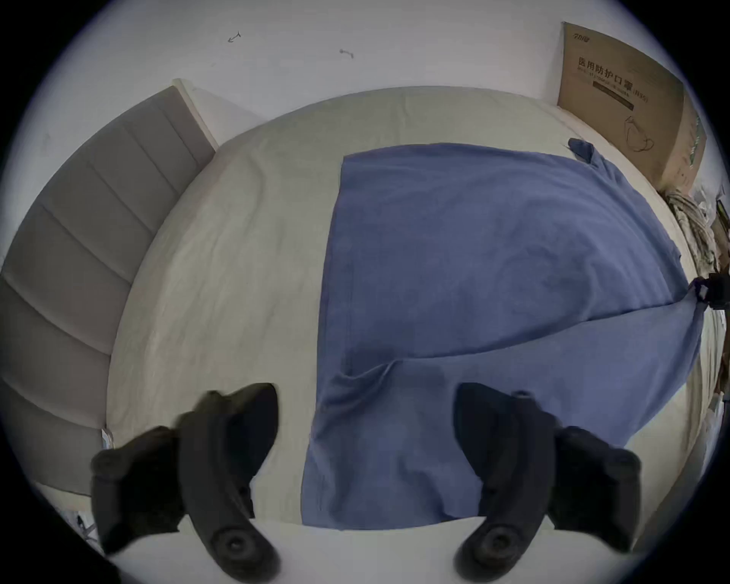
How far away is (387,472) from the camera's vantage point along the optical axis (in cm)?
10.7

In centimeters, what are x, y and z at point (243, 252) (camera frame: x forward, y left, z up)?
(23.3, 14.8, 5.0)

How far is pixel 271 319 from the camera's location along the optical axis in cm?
18.1

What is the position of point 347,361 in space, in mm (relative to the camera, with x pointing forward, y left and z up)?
(151, 13, -49)

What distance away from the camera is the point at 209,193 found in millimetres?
364

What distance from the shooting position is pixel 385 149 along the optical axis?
0.917ft

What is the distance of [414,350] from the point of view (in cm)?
14.7

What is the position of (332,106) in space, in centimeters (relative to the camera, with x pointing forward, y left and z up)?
(48.1, 9.8, 55.4)

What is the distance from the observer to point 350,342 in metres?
0.158

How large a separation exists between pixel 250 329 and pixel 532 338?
23.8 centimetres

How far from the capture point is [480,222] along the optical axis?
187 mm

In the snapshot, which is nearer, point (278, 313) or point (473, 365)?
point (473, 365)

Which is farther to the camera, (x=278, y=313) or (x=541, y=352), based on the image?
(x=278, y=313)

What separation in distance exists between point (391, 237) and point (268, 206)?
185mm

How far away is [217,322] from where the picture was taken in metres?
0.193

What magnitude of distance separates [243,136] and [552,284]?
927mm

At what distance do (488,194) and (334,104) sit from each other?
59.4cm

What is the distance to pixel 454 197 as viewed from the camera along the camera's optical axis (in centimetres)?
20.9

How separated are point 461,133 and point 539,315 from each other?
12.83 inches

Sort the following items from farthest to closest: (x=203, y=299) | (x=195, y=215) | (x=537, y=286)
(x=195, y=215) > (x=203, y=299) > (x=537, y=286)

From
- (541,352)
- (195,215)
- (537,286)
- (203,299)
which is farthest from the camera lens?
(195,215)

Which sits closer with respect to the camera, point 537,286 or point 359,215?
point 537,286

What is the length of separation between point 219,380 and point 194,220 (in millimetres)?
335
